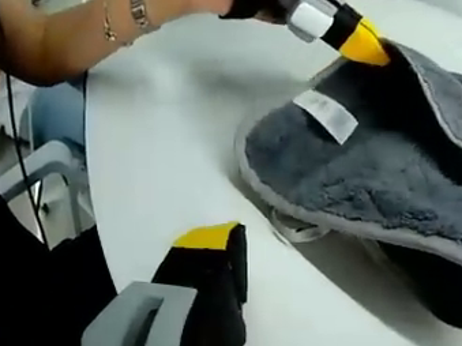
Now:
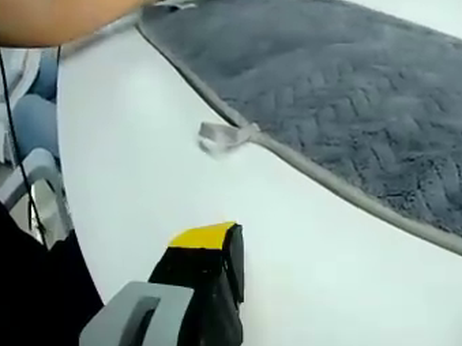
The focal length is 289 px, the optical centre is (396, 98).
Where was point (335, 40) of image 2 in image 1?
hidden
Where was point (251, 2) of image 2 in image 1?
hidden
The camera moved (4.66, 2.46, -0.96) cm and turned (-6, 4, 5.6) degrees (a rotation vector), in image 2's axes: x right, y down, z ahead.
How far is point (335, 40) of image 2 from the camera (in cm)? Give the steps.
Match in image 1: hidden, so can't triangulate
Estimated depth ≈ 32.7 cm
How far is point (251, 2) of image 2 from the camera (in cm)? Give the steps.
Match in image 1: hidden, so can't triangulate
Estimated depth ≈ 41.6 cm
